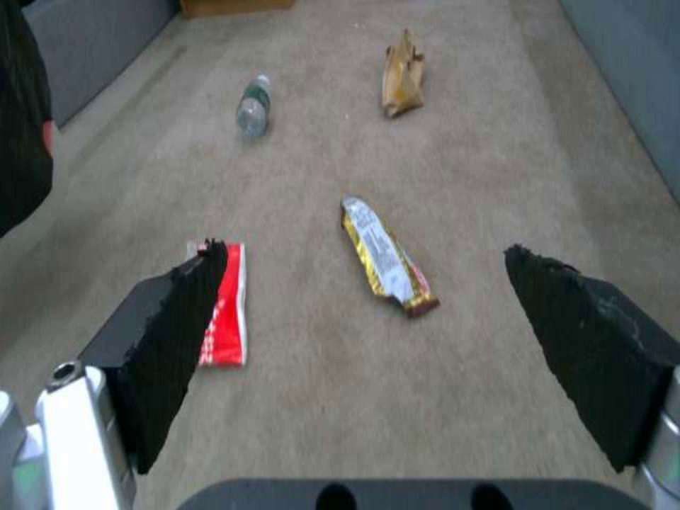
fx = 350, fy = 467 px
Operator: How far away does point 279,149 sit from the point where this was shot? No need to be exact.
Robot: 68 centimeters.
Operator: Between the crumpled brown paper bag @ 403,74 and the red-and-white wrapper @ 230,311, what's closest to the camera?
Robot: The red-and-white wrapper.
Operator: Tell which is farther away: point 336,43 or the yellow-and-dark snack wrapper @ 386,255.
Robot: Point 336,43.
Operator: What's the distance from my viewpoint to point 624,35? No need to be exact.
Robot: 60 centimeters.
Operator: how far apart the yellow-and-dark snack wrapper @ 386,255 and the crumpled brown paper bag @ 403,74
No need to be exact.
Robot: 36 centimeters.
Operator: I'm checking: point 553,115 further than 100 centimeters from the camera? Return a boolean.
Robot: False
